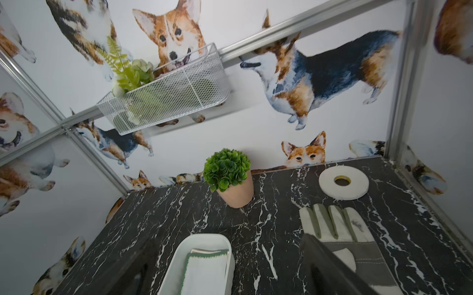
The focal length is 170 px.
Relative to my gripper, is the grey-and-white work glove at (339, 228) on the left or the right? Right.
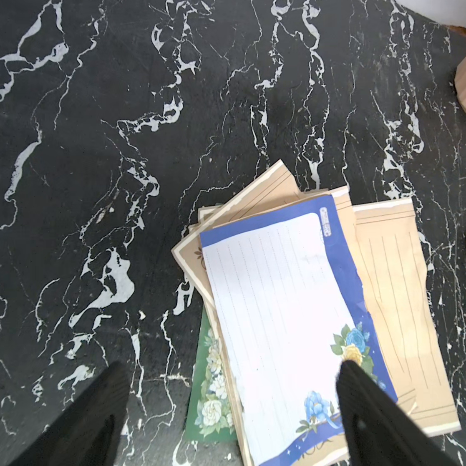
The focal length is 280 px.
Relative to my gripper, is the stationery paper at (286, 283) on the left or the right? Right.
